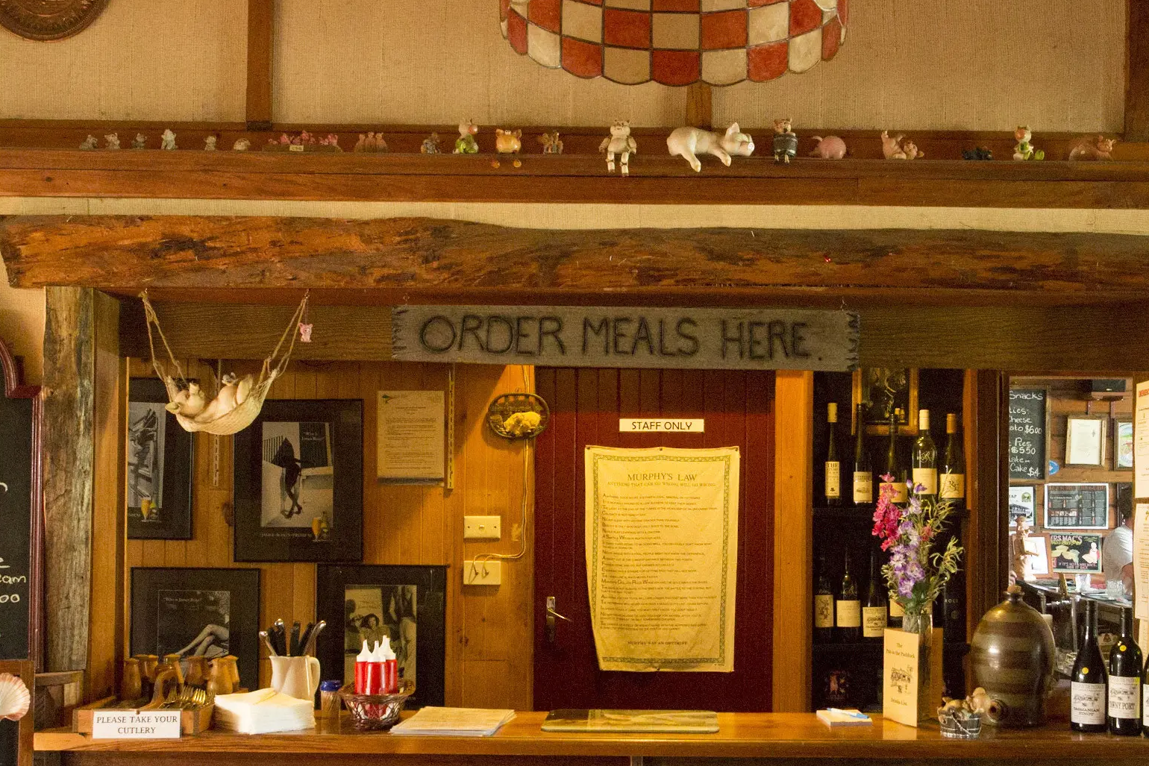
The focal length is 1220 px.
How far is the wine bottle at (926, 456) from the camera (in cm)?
505.1
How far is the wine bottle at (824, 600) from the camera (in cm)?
526.6
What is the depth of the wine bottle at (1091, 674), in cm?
340.4
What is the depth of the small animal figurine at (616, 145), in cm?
345.7
